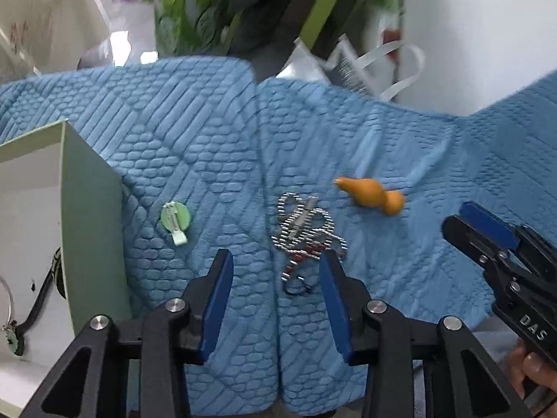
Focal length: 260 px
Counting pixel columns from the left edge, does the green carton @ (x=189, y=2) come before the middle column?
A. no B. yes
B
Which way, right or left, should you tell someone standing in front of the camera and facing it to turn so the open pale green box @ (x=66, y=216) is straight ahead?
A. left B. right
B
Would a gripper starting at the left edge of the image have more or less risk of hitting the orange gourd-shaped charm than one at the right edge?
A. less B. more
A
